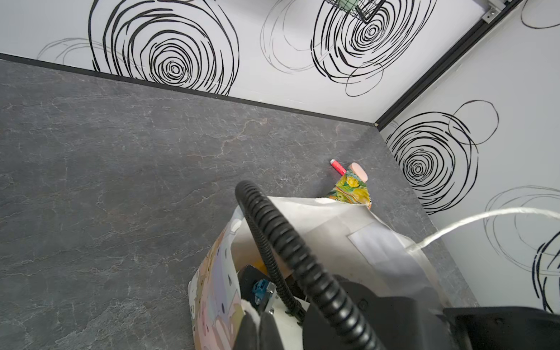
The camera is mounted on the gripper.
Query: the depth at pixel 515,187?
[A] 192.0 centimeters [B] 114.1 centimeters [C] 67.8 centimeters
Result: [C]
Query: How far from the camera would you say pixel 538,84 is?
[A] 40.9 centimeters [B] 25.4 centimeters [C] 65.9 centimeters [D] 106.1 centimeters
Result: [C]
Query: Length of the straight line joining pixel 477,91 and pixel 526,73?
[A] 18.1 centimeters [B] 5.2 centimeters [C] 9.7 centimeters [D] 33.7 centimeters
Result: [C]
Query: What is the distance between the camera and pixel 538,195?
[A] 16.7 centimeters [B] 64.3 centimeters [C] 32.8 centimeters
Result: [B]
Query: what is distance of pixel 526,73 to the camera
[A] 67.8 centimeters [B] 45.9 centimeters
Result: [A]
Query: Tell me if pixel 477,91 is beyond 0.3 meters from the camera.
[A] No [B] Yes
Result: [B]
